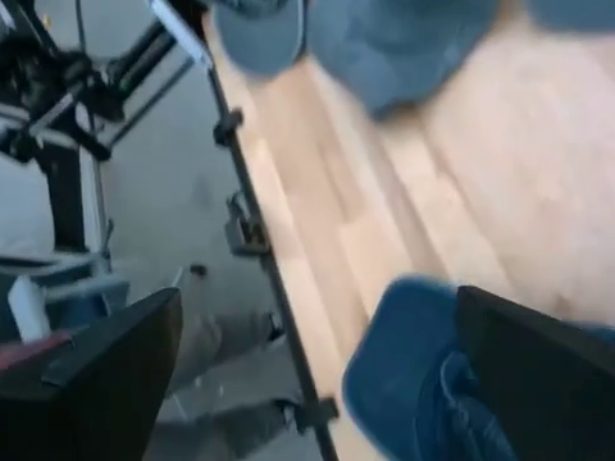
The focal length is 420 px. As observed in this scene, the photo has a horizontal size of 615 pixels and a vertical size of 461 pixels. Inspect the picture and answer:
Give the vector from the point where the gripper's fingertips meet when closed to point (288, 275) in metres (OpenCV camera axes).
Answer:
(-0.026, 0.037, 0.397)

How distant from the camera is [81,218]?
223.8 cm

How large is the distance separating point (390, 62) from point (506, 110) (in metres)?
0.118

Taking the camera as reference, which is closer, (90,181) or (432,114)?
(432,114)

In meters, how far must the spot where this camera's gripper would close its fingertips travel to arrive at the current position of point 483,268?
0.316

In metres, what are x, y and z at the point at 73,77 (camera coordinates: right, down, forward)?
(-0.412, -0.270, 0.693)

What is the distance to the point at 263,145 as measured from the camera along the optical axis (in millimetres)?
562

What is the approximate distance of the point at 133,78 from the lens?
2.515 feet

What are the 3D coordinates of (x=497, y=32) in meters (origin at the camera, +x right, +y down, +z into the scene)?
(0.180, -0.188, 0.405)

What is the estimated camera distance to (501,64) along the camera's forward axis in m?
0.399

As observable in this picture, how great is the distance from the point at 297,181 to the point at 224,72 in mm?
243

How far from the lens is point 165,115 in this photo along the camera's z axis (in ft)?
6.970

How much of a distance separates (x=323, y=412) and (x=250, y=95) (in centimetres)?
43.0

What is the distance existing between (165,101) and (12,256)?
107.4cm

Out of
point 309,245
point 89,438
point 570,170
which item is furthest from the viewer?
point 309,245

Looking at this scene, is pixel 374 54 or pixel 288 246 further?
pixel 288 246

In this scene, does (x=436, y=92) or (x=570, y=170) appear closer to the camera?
(x=570, y=170)

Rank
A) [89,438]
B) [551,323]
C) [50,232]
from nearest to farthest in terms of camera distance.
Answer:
[89,438]
[551,323]
[50,232]

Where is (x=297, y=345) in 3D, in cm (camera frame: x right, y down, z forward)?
(-1.2, 13.5, 48.5)

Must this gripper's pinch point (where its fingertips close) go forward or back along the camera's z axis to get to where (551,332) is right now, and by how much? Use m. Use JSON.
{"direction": "back", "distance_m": 0.030}

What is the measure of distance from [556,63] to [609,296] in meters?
0.201

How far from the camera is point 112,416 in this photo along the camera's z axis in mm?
68

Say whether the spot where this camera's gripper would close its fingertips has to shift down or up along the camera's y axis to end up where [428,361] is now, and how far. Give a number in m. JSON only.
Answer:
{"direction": "down", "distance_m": 0.105}

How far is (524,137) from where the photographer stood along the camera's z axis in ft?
1.244

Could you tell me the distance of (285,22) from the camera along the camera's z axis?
21.83 inches

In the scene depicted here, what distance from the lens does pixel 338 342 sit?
45.6 cm

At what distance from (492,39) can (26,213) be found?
2.250 meters
